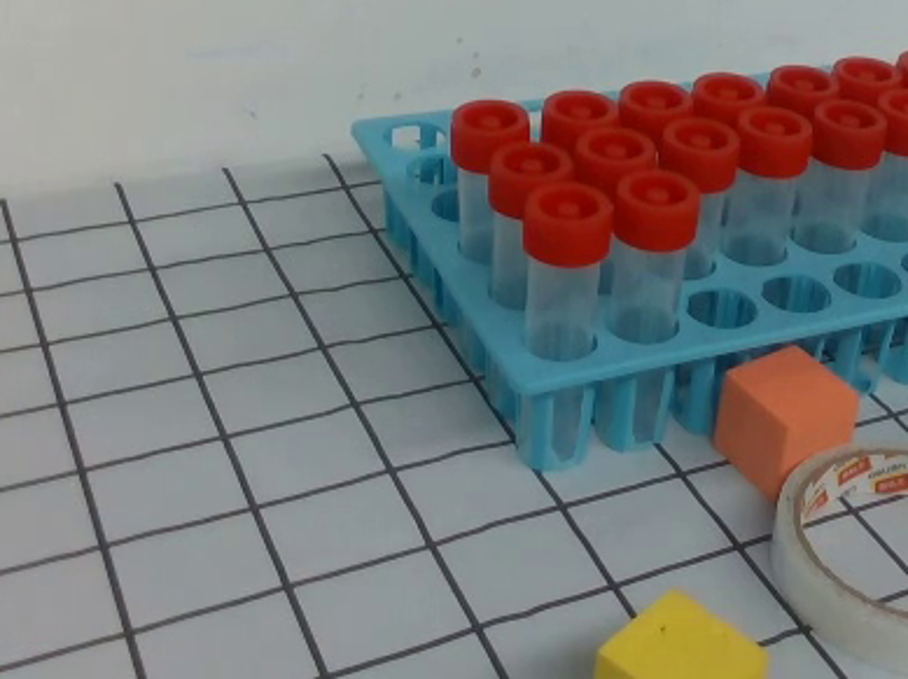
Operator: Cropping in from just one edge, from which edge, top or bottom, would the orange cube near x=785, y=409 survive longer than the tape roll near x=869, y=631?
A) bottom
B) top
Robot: A) bottom
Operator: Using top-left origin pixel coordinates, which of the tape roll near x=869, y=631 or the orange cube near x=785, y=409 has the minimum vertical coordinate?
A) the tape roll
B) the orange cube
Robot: B) the orange cube
